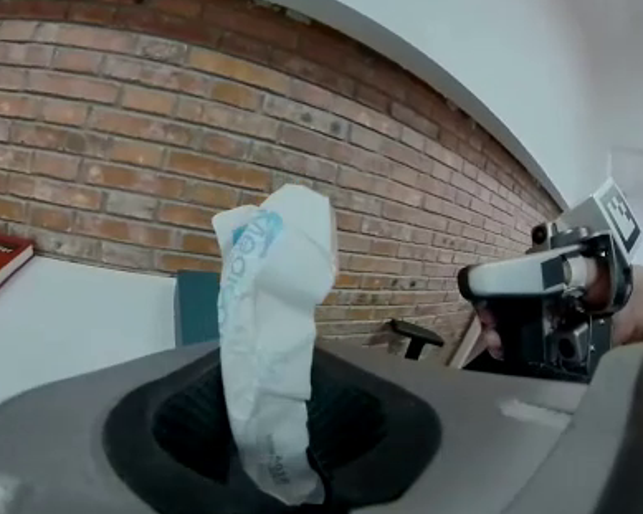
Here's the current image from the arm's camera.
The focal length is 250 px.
What is the depth value of the spot at pixel (x=448, y=280) in inches?
43.5

Is the teal lid at pixel (x=197, y=304) in excess of 9.6 inches from the lens?
yep

Depth of the spot at pixel (x=389, y=78) from the viewer in inches?
24.4

7 inches: is the spot at pixel (x=171, y=323) farther than that from the camera?
yep

How far away from the viewer does the spot at pixel (x=357, y=58) sit in inches?
21.8

Estimate the camera's range to the spot at pixel (x=126, y=104). Measure in inches.
13.5

At what distance from the camera does the spot at pixel (x=85, y=144) appear in inches?
12.8

